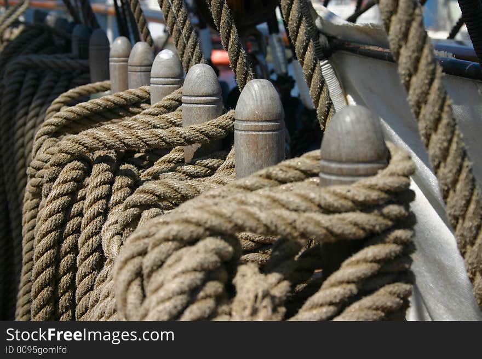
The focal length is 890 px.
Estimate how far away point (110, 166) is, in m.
0.892
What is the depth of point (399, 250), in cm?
62.0
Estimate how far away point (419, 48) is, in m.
0.624
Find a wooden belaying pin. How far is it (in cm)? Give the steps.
Position in the image: (349, 164)
Edges: (327, 276), (359, 107)
Span in the image = sqrt((359 - 327)^2 + (276 - 107)^2) = 172 px
Physical span ≈ 12.0 cm
Depth = focal length * physical span / span in the image = 890 * 12.0 / 172 = 62.1 cm
